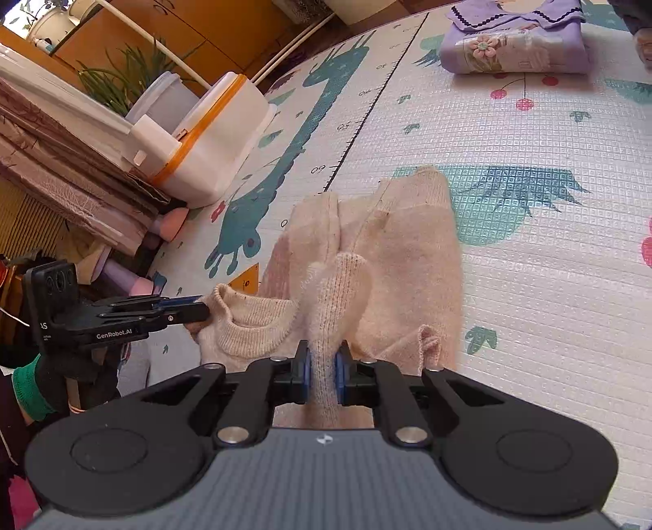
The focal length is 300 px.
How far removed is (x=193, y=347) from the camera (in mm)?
460

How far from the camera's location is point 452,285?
0.709 ft

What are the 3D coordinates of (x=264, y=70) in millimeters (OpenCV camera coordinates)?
(-273, -982, 1201)

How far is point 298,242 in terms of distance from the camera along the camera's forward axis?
0.345 m

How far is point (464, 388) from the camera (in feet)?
0.249

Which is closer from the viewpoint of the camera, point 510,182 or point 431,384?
point 431,384

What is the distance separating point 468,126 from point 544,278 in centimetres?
21.0

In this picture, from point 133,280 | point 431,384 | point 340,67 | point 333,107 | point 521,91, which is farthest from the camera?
point 133,280

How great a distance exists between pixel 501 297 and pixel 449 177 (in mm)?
143

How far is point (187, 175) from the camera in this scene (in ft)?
2.143

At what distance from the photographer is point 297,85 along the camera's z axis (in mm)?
821

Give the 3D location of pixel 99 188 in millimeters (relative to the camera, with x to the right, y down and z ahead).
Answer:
(-620, -240, 657)

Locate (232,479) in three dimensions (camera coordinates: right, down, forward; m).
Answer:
(-0.016, 0.037, 0.045)

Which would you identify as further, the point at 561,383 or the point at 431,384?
the point at 561,383

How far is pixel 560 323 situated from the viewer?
0.160 m

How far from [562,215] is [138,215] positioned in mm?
911

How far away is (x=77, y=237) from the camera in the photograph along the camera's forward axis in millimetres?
761

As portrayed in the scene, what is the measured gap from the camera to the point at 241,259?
48.3cm

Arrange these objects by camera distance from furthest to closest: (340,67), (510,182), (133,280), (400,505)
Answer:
1. (133,280)
2. (340,67)
3. (510,182)
4. (400,505)

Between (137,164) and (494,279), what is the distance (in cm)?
83.5

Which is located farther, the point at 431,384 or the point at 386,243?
the point at 386,243

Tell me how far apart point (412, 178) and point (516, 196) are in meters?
0.105

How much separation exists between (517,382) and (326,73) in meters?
0.836
